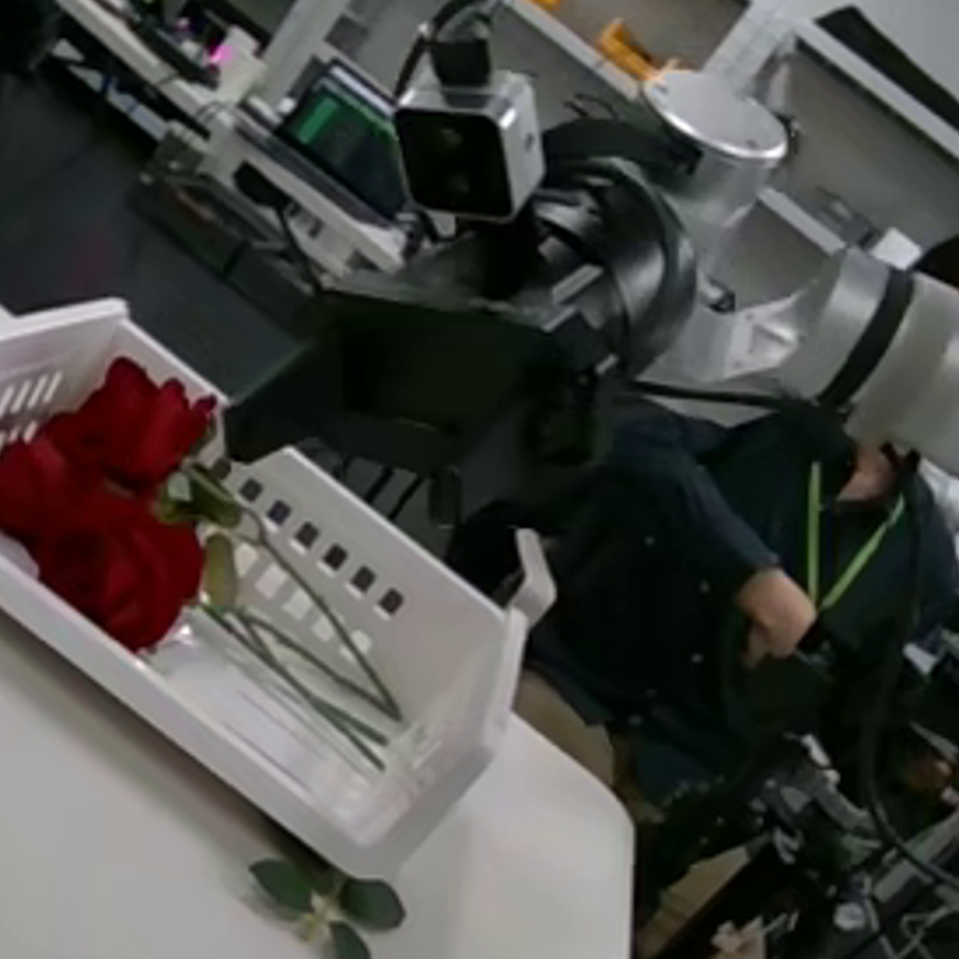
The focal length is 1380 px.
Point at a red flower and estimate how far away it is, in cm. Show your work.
Pixel: (138, 435)
Edges: (82, 403), (190, 454)
Apparent span = √((190 - 82)² + (454 - 403)²) = 119 px
Actual span ≈ 7.7 cm
Distance from the camera = focal length × actual span / apparent span = 1380 × 7.7 / 119 = 89.3 cm
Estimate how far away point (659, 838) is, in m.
1.211
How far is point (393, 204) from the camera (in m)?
3.294
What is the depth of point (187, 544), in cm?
79.0
